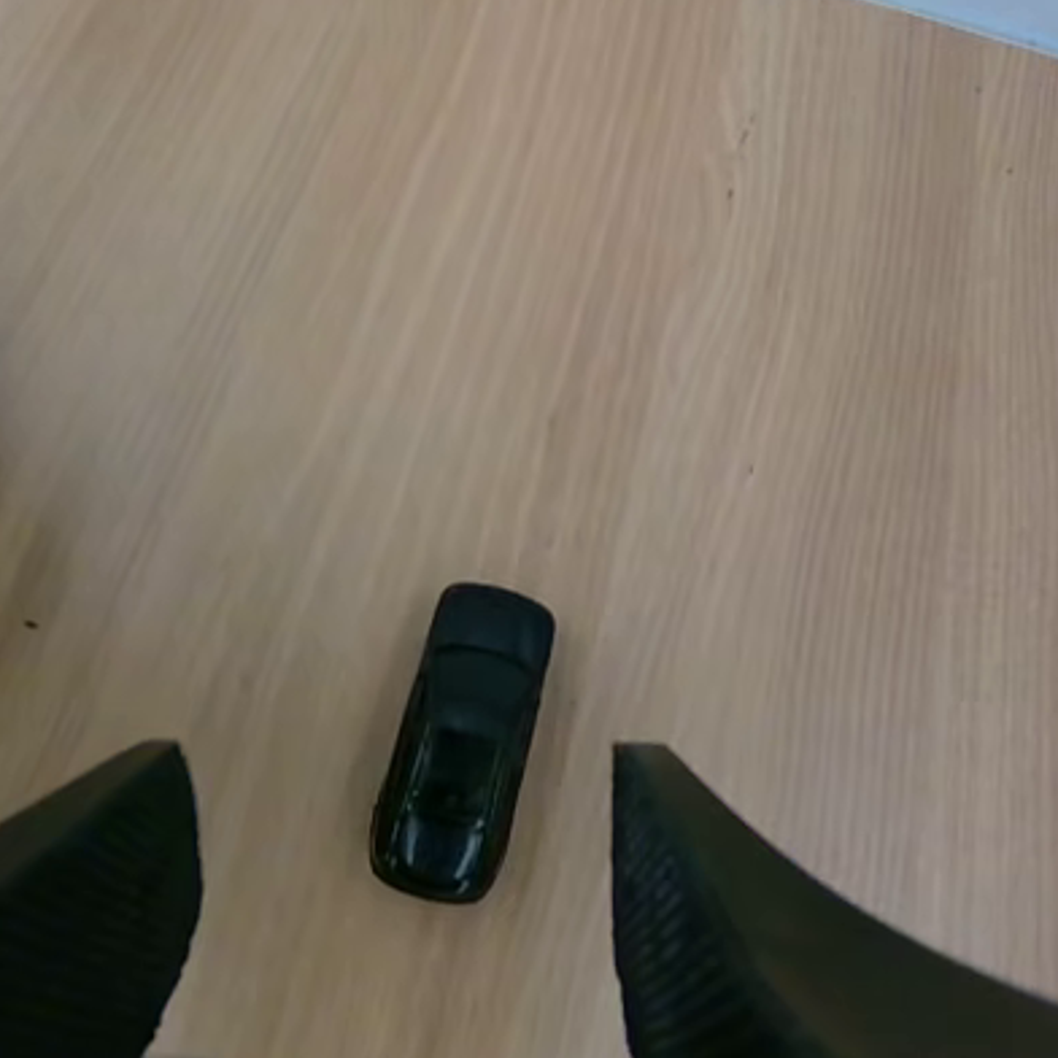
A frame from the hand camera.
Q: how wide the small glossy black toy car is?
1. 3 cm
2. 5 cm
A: 1
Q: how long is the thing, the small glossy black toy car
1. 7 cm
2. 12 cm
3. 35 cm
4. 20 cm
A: 1
